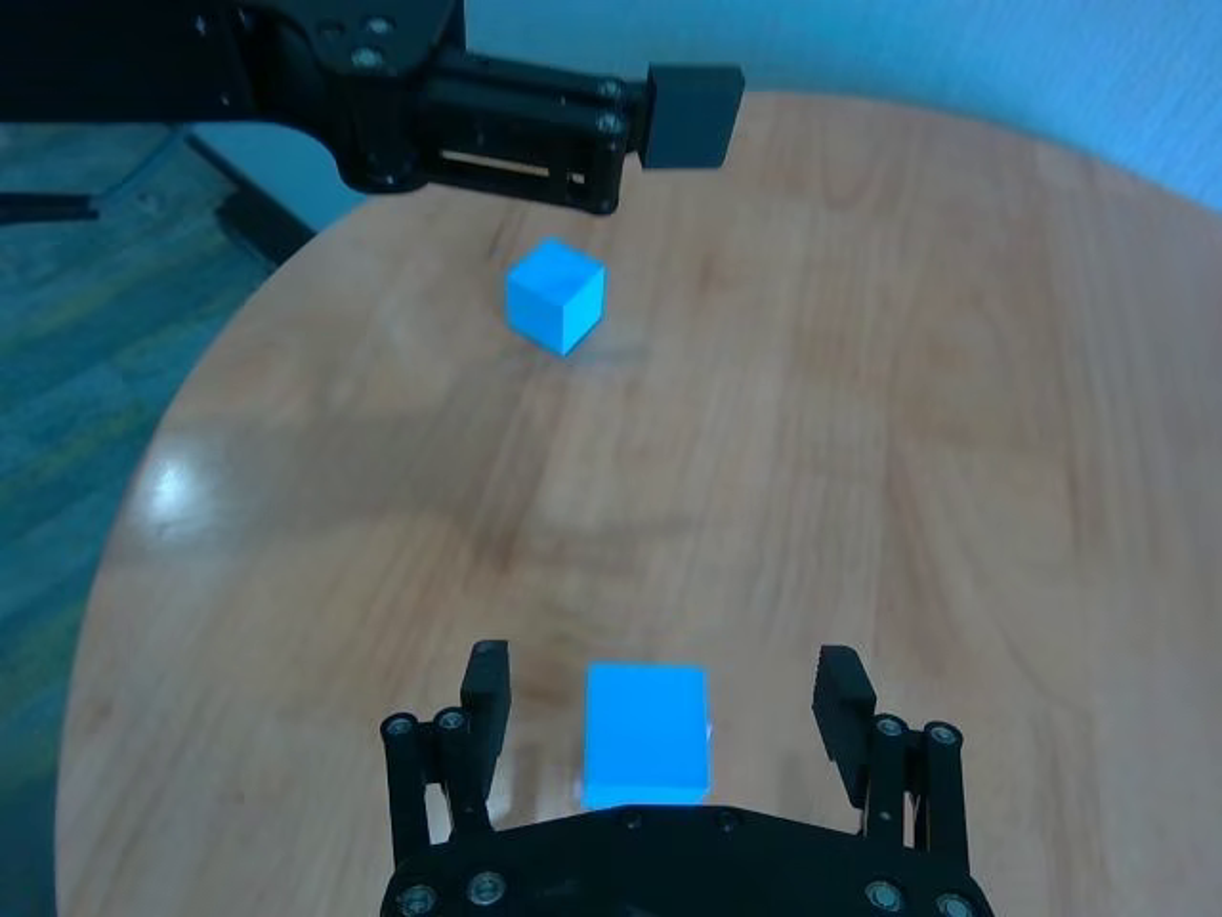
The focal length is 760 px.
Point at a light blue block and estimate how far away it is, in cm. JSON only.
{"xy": [646, 711], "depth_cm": 21.7}
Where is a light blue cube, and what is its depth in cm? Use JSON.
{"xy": [558, 285], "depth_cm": 30.8}
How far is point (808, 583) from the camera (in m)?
0.276
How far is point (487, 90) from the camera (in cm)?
13.1
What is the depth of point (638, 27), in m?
0.606
